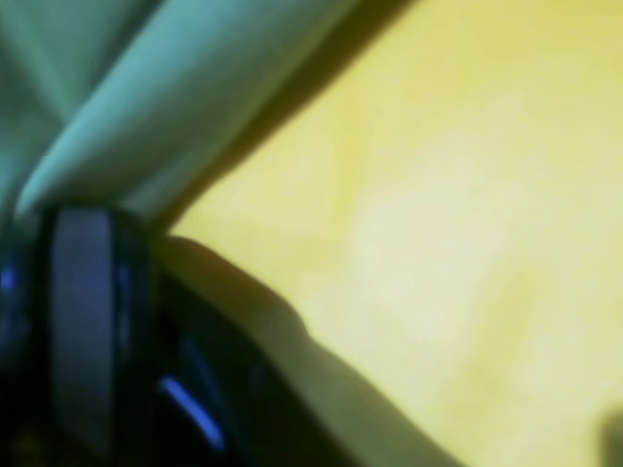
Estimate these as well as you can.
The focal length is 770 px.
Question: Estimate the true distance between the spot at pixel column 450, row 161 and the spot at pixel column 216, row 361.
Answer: Roughly 5.1cm

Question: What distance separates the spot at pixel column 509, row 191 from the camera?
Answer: Roughly 11.8cm

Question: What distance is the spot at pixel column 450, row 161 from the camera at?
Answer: Roughly 12.1cm

